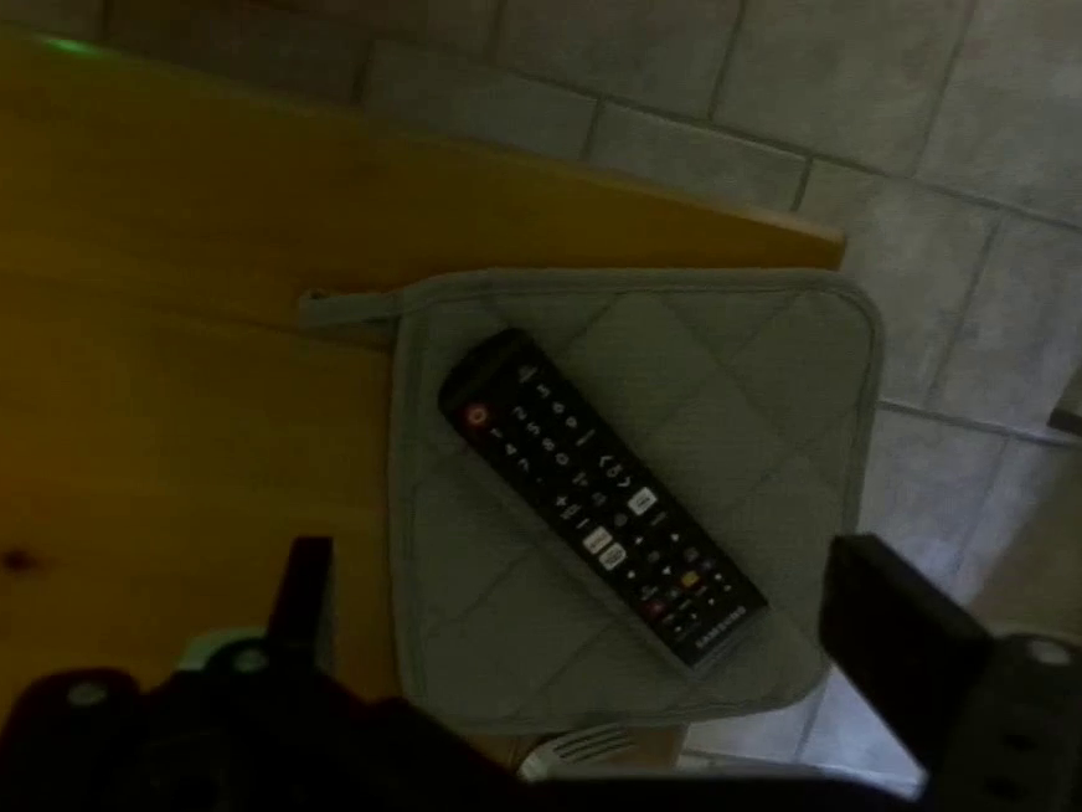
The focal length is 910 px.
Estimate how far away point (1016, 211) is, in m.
1.369
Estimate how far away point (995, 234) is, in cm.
137.6
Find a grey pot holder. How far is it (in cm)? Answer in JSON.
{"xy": [757, 373], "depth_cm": 39.2}
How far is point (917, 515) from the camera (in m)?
1.513
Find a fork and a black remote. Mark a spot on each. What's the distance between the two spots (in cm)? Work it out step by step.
Fork: pixel (582, 746), depth ≈ 43.4 cm
Black remote: pixel (608, 508), depth ≈ 37.1 cm
Gap across the image ≈ 11.7 cm
Depth gap = 43.4 − 37.1 = 6.3 cm
Total distance = √(gap across the image² + depth gap²) = √(11.7² + 6.3²) = 13.3 cm
